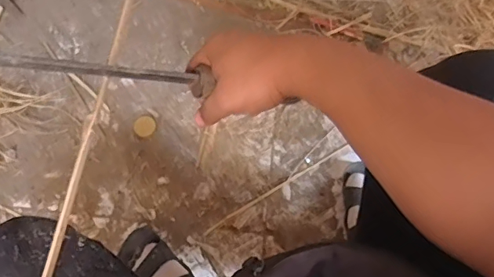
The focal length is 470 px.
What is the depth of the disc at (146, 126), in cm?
84.8
